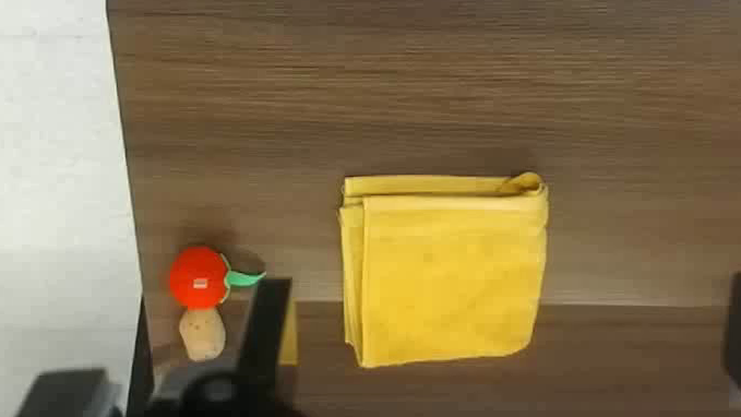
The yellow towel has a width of 176 millimeters.
